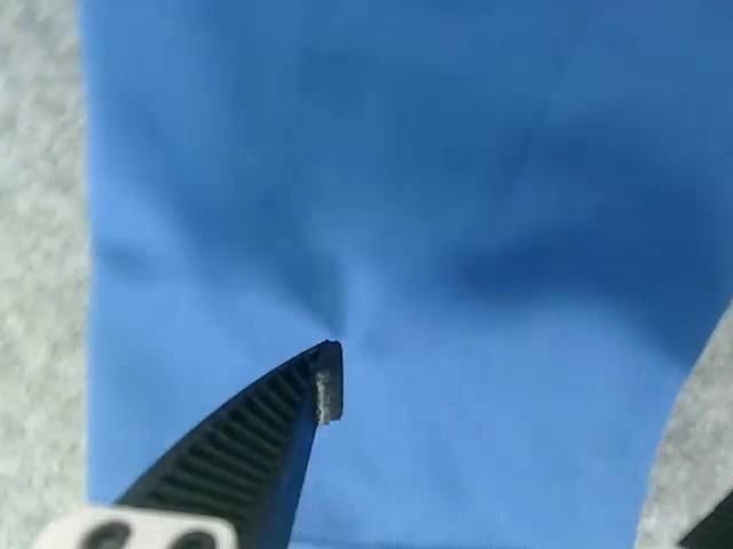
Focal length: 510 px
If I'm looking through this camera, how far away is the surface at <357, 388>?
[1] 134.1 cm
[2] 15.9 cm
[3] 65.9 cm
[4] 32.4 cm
[2] 15.9 cm
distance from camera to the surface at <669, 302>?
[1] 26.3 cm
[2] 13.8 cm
[2] 13.8 cm
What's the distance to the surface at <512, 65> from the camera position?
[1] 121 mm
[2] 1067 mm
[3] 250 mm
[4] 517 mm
[1] 121 mm
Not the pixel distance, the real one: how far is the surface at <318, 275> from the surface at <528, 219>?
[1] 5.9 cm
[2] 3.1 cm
[1] 5.9 cm
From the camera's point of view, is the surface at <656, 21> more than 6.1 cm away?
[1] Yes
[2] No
[1] Yes
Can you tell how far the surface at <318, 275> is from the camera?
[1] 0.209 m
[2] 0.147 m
[2] 0.147 m
